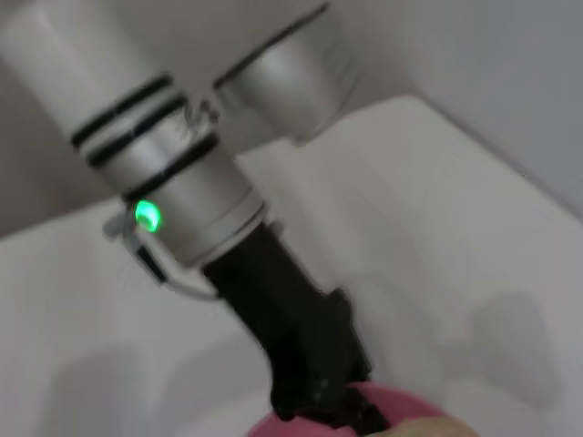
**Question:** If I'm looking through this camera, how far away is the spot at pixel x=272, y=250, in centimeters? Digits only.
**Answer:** 29.9

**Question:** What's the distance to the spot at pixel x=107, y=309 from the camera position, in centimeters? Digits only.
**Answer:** 52.7

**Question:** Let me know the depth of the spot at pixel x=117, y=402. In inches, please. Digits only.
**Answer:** 17.6

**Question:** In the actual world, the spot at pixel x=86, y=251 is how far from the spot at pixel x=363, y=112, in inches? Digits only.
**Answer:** 14.5

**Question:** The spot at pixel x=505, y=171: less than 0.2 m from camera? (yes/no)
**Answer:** no

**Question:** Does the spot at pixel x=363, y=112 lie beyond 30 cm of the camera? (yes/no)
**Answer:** yes

